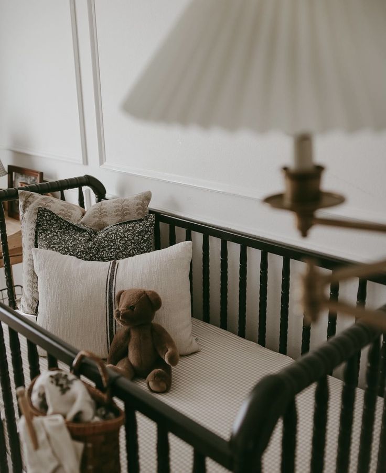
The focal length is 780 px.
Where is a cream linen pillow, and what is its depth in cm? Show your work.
Location: (98, 288)
Edge pixels: (40, 298), (189, 292)
Span in the image = √((189 − 40)² + (298 − 292)²) = 149 px
Physical span ≈ 46.0 cm
Distance from the camera = focal length × physical span / span in the image = 780 × 46.0 / 149 = 240.8 cm
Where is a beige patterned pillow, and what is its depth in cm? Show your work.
Location: (72, 216)
Edge pixels: (23, 255), (148, 190)
Span in the image = √((148 − 23)² + (255 − 190)²) = 141 px
Physical span ≈ 49.5 cm
Distance from the camera = focal length × physical span / span in the image = 780 × 49.5 / 141 = 273.8 cm
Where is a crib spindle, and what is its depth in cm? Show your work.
Location: (361, 304)
Edge pixels: (356, 385), (362, 279)
Span in the image = √((362 − 356)² + (385 − 279)²) = 106 px
Physical span ≈ 30.3 cm
Distance from the camera = focal length × physical span / span in the image = 780 × 30.3 / 106 = 223.0 cm
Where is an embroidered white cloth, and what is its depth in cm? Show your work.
Location: (63, 396)
Edge pixels: (35, 382), (94, 412)
Span in the image = √((94 − 35)² + (412 − 382)²) = 66 px
Physical span ≈ 14.6 cm
Distance from the camera = focal length × physical span / span in the image = 780 × 14.6 / 66 = 172.5 cm
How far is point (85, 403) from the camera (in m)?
1.695
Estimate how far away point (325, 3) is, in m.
1.149
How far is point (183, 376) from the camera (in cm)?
232.3
